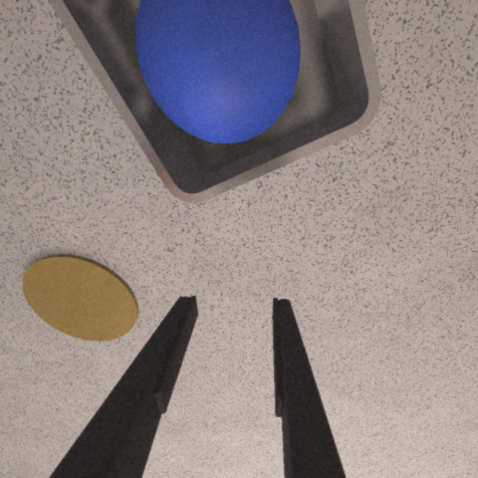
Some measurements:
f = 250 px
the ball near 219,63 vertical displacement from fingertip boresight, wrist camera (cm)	up 8.2
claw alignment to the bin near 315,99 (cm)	right 3.9 / up 7.4
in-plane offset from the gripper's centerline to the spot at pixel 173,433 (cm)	left 10.4 / down 30.5
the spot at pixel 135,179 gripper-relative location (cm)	left 7.6 / up 2.6 / forward 9.4
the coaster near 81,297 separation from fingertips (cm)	18.8
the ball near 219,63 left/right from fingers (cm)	left 0.4
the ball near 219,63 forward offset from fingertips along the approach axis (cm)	2.2
